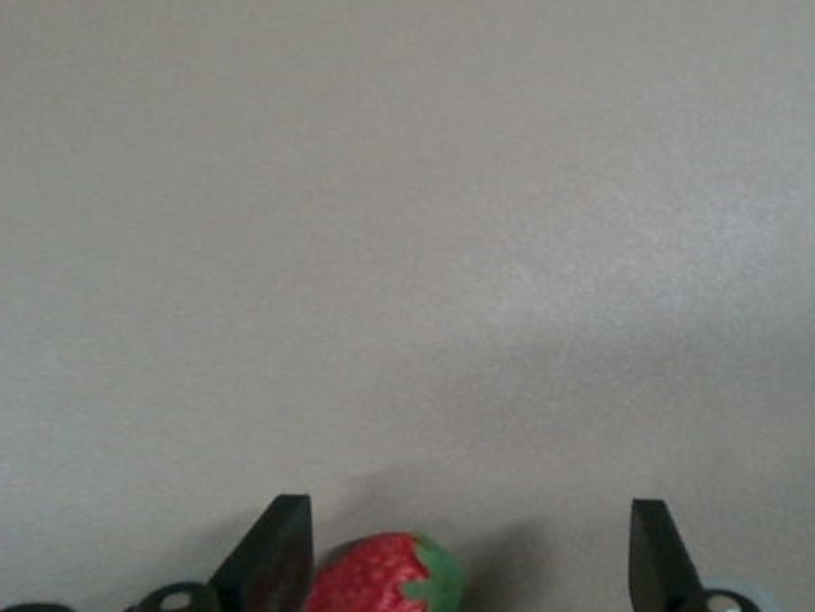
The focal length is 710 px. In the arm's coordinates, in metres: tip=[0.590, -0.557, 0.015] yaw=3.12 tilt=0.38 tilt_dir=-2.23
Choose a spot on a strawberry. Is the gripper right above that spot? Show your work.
Strawberry: at (381, 603)
Going straight down, the gripper lands at: (457, 541)
Gap right in the picture ≈ -0.021 m
Gap up in the picture ≈ -0.009 m
Picture right, in the arm's axes = (cos(yaw), sin(yaw)) = (cos(3.12), sin(3.12)) = (-1.000, 0.022)
Picture up, in the arm's axes = (-sin(yaw), cos(yaw)) = (-0.022, -1.000)
Move = gap right × picture right + gap up × picture up = -0.021 × (-1.000, 0.022) + (-0.009) × (-0.022, -1.000) = (0.021, 0.009) m
New position = tip + move = (0.590, -0.557) + (0.021, 0.009) = (0.611, -0.548) m
Distance to move = √(0.021² + 0.009²) = 0.023 m
Lined up (within 0.02 m)? 0.023 ≥ 0.02, so no
